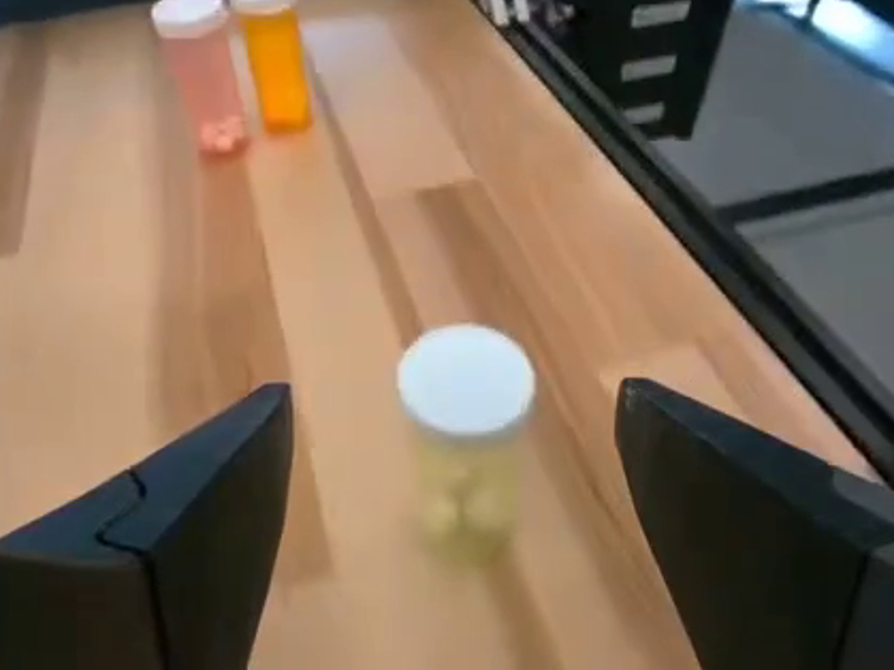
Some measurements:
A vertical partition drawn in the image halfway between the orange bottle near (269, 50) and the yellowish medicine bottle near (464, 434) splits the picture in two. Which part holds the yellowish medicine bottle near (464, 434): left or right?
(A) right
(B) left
A
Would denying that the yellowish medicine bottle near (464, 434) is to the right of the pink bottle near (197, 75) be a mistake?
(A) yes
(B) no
A
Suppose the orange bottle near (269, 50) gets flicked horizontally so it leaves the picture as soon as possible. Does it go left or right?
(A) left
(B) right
A
